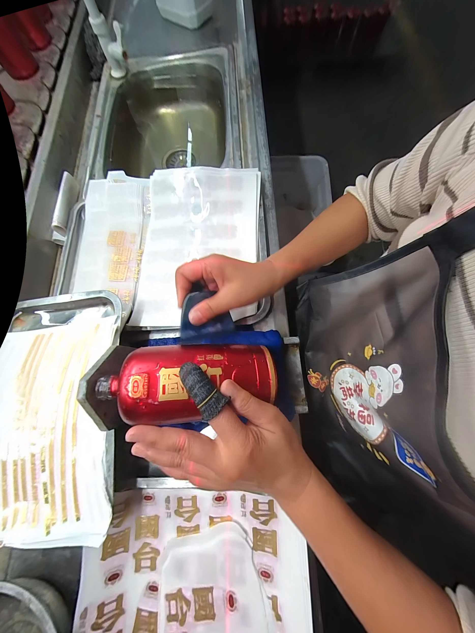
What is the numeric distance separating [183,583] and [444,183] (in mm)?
519

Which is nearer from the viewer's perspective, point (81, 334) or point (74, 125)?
point (81, 334)

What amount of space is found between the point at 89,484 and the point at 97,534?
0.161 ft

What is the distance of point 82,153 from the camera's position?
520mm

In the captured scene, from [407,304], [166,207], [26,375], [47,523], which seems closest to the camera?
[407,304]

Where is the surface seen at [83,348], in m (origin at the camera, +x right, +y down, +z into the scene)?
(-0.222, 0.046, 0.293)

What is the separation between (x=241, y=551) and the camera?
258mm

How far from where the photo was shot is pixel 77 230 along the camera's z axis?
1.350 feet

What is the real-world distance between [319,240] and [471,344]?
19.2cm

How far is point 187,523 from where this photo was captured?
0.272 meters

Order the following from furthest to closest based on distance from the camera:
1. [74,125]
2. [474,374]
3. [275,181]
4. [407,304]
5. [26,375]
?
[275,181] → [74,125] → [26,375] → [407,304] → [474,374]

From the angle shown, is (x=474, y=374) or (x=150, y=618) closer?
(x=474, y=374)

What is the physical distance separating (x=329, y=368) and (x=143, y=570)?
357 millimetres

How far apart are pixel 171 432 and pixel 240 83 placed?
0.781 m

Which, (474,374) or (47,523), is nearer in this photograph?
(474,374)

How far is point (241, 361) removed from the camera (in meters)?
0.222

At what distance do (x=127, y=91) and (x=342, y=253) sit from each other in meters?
0.738

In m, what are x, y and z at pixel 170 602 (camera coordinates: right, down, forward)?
(-0.083, 0.353, 0.251)

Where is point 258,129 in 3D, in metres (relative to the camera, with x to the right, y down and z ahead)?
(0.047, -0.415, 0.449)

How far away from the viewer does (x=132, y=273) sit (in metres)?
0.375

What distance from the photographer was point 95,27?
0.470 m

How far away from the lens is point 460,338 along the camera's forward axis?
15.2 cm

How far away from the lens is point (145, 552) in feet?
0.874
